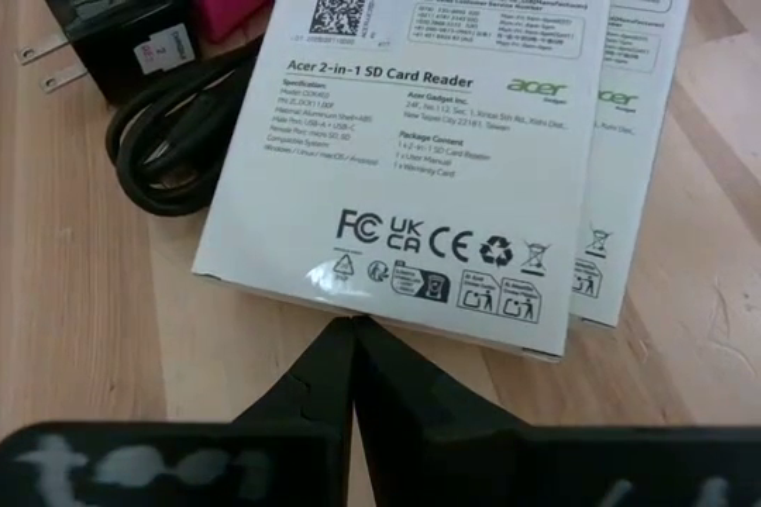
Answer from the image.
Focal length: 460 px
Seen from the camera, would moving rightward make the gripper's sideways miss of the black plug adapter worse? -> yes
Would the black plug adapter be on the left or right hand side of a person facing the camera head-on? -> right
